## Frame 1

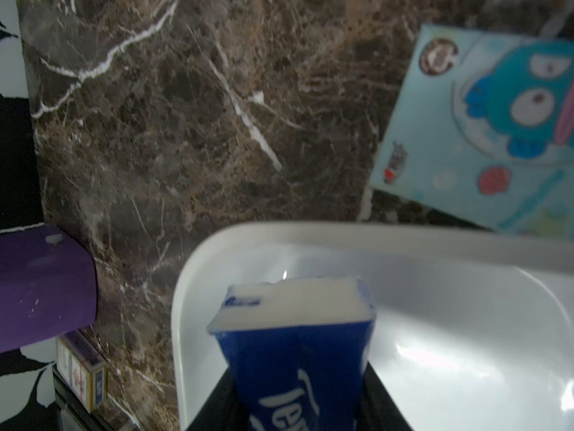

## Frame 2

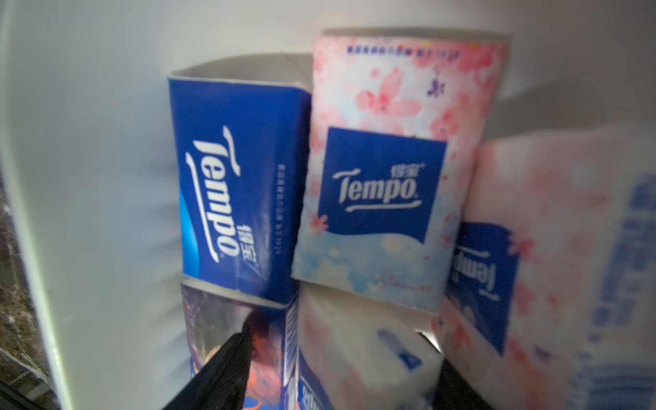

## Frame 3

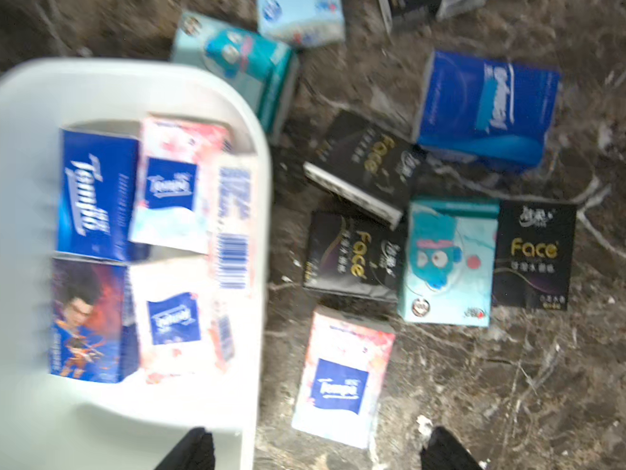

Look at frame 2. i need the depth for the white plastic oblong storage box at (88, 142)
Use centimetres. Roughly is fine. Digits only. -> 7
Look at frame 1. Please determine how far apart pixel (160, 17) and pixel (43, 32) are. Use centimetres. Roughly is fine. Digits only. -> 19
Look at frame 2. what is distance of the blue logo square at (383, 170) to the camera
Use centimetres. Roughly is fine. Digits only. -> 6
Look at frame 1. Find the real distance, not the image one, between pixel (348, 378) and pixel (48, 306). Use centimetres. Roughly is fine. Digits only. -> 32
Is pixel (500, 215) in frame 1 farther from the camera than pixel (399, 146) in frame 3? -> Nope.
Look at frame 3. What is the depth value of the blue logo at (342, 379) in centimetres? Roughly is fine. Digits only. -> 20
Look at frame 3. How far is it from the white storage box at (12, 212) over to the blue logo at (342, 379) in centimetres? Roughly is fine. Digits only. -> 22
